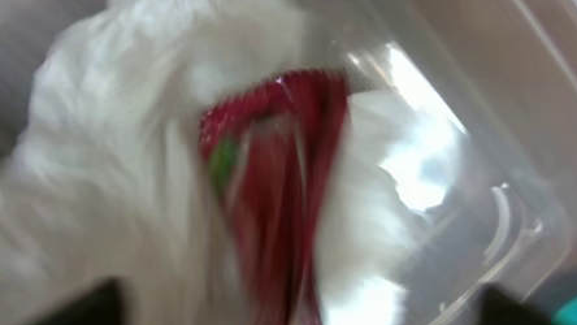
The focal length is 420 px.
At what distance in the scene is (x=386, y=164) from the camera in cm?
20.2

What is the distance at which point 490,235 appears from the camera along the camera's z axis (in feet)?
0.724

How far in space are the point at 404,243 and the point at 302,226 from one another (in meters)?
0.055

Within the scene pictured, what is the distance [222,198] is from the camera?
19.4 centimetres

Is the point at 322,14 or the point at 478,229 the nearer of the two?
the point at 322,14

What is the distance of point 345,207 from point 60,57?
14.1 centimetres

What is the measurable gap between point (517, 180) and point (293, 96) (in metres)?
0.126

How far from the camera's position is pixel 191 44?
0.180 meters

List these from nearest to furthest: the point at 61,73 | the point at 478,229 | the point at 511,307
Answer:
the point at 511,307
the point at 61,73
the point at 478,229

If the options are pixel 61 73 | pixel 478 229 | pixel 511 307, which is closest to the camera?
pixel 511 307

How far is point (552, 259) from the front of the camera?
227mm

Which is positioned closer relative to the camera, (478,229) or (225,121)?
(225,121)

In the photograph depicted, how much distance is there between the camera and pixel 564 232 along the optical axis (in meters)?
0.225

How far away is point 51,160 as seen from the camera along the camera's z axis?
187 millimetres

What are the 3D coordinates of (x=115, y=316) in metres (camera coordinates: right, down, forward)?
(-0.035, 0.031, 0.086)

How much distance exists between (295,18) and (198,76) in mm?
51

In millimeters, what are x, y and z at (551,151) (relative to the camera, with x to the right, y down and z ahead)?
(138, -6, 216)

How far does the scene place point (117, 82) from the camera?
18.0 centimetres

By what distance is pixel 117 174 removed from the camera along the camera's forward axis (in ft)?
0.620

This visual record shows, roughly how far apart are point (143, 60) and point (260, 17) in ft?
0.174

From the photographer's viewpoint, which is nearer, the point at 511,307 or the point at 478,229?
the point at 511,307

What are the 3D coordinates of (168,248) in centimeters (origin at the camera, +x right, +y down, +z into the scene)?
(-5.3, 3.8, 18.9)

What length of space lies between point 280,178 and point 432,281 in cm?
10.1
